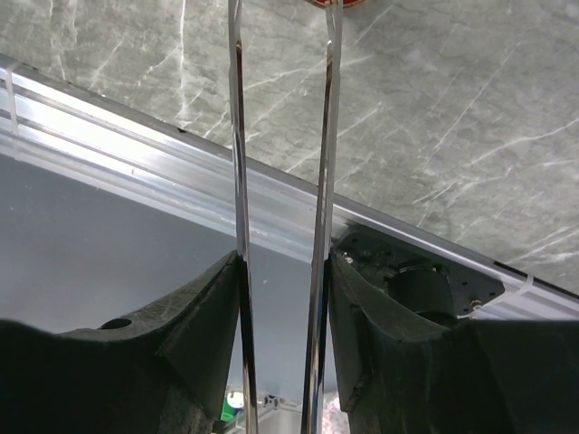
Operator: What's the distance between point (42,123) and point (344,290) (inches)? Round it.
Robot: about 12 inches
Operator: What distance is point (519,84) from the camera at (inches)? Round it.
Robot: about 10 inches
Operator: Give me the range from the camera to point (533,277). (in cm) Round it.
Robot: about 40 centimetres
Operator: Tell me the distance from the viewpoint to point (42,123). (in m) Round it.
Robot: about 0.29 metres
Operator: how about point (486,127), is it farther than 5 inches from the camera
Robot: yes
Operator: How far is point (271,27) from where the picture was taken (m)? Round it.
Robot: about 0.23 metres
